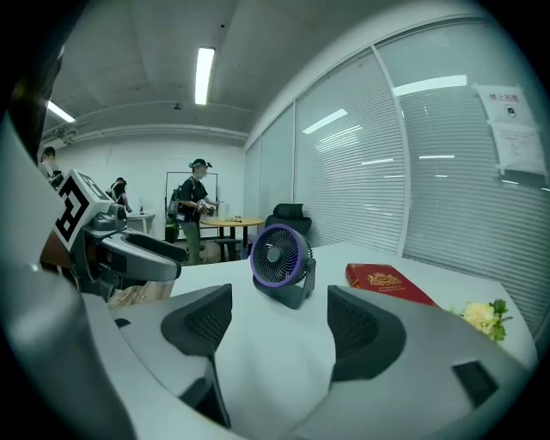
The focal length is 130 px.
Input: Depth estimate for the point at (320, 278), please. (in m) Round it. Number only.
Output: 0.4
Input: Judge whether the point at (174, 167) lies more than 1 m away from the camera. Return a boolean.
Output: true
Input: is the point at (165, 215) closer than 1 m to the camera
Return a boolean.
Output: false
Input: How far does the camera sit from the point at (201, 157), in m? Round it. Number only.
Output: 2.9
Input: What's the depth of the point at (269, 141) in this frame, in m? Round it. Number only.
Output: 2.0
